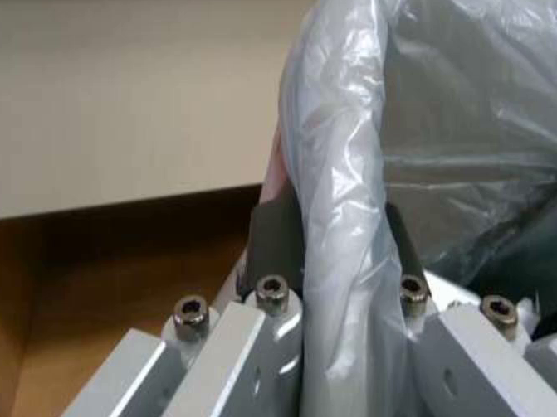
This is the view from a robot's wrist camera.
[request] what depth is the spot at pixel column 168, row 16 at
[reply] Approx. 28.8 centimetres
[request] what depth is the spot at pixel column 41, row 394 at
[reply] Approx. 46.1 centimetres
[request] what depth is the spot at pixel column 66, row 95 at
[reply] Approx. 29.5 centimetres
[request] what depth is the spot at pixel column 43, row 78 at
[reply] Approx. 28.5 centimetres
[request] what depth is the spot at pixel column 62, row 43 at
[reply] Approx. 27.8 centimetres
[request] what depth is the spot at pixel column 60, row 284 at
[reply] Approx. 56.3 centimetres
